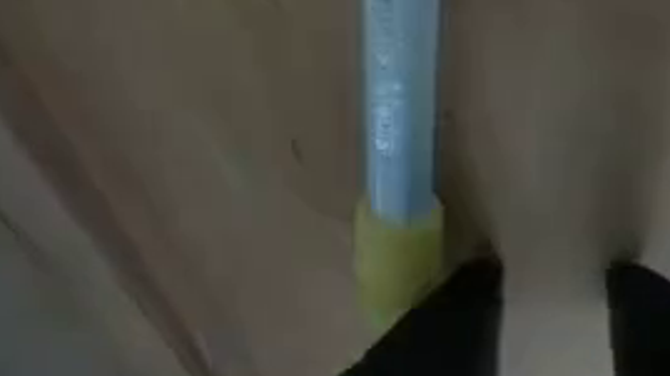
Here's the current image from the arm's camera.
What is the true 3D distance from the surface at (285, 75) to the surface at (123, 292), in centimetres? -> 4.5 cm
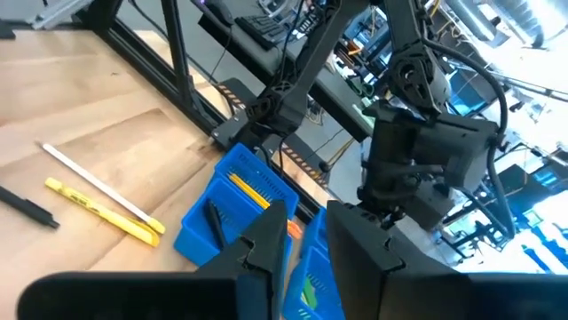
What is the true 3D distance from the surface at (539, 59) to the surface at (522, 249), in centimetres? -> 254.5 cm
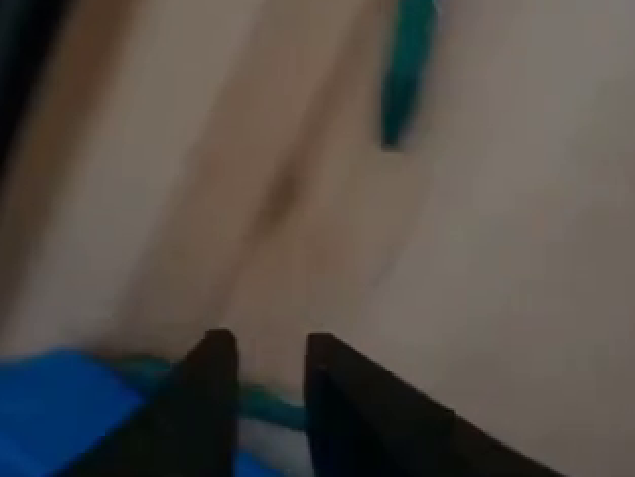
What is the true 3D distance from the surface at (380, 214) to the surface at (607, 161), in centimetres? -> 4.7 cm
